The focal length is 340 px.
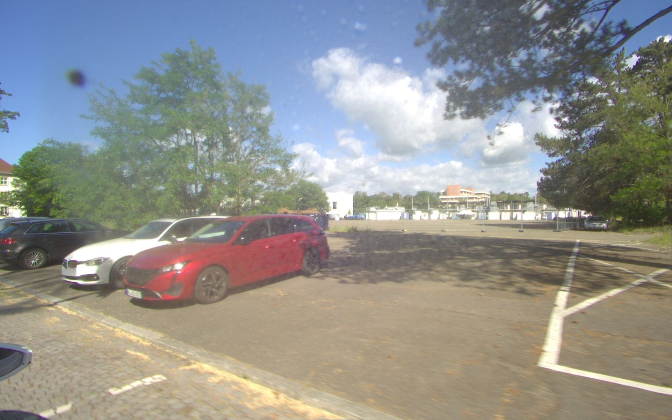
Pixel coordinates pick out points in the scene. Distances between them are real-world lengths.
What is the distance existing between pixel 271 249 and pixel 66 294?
433 centimetres

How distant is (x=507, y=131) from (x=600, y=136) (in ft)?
115

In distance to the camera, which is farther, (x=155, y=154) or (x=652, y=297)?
(x=155, y=154)

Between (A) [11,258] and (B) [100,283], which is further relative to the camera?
(A) [11,258]

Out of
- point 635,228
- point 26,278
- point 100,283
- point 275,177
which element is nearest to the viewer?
point 100,283

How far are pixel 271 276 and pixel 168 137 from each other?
1248 cm

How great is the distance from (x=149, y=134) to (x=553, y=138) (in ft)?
136

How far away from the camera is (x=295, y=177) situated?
66.6 ft

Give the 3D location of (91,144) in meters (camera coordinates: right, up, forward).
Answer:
(-11.68, 3.30, 16.40)

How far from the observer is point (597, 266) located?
337 inches

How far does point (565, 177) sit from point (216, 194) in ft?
119

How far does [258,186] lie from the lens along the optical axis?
843 inches

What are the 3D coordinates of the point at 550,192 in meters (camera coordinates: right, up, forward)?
(26.18, 2.83, 42.11)

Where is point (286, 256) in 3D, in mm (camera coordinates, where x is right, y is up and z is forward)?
(-1076, -815, 7385)

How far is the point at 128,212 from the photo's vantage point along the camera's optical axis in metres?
17.3

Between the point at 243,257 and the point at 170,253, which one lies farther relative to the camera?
the point at 243,257

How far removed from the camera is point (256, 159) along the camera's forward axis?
25.2 metres

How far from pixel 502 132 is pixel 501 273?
11.9ft

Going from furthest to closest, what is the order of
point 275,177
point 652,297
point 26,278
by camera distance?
1. point 275,177
2. point 26,278
3. point 652,297

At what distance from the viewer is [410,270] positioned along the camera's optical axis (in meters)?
8.64

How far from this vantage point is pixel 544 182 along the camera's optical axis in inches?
1562

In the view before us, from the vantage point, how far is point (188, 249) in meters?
5.94

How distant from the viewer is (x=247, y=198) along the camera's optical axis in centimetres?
2256
